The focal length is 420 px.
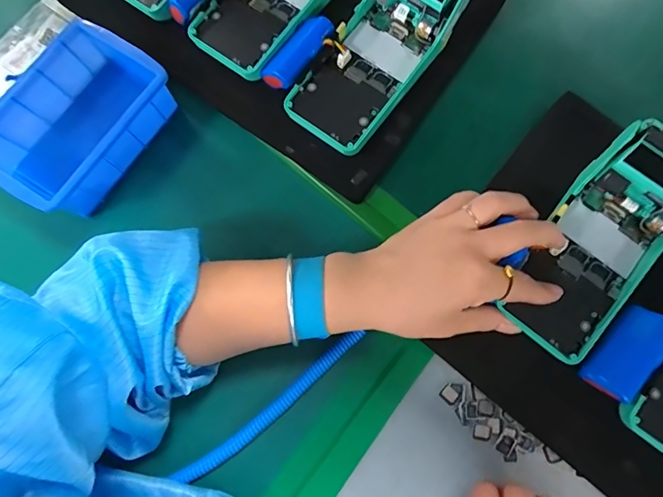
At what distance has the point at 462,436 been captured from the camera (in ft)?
1.061

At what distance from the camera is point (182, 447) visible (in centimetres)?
32.8

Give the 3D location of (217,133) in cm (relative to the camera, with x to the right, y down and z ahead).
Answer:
(-10.2, -10.3, 37.9)

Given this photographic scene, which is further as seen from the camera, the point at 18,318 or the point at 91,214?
the point at 91,214

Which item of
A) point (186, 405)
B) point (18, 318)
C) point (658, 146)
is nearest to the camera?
point (18, 318)

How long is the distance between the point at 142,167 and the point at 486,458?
36.8 cm

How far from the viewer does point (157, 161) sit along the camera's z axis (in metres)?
0.376

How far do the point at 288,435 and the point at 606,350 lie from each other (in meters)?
0.244

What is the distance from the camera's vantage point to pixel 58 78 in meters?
0.350

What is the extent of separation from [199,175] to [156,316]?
0.163 m

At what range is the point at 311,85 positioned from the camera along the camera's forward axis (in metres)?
0.346

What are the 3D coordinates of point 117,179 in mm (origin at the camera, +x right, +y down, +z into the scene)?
(-182, -59, 365)

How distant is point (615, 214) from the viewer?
32.2 cm

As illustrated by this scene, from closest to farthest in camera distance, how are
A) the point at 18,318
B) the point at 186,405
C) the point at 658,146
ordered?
the point at 18,318 < the point at 658,146 < the point at 186,405

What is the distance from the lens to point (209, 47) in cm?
35.5

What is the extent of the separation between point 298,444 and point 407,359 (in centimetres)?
10.6

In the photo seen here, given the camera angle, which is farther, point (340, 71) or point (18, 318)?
point (340, 71)

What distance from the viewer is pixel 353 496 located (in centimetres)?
32.0

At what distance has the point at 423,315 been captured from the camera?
272mm

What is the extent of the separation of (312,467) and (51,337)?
204 mm

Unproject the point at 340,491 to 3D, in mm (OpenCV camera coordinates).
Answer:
(7, 181, 321)

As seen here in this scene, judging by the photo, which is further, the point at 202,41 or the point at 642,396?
the point at 202,41

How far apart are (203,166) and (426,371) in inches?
10.21
